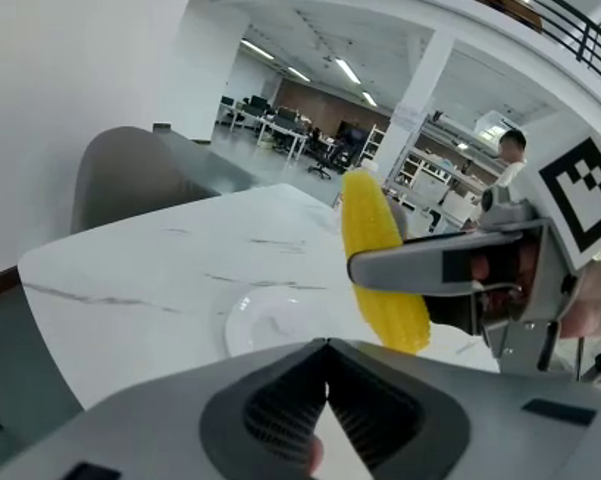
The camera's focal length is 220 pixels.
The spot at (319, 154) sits 5.0 meters from the camera.
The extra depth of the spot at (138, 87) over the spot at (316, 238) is 2.1 meters.
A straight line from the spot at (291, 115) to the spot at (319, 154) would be 1.1 meters long.
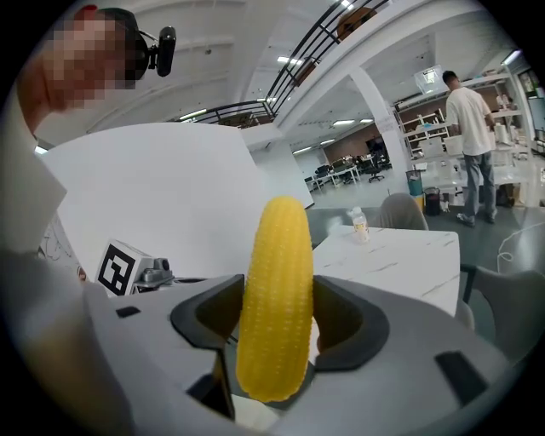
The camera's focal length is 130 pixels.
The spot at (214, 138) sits 1.2 meters from the camera.
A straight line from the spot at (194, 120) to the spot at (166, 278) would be 4.3 meters long.
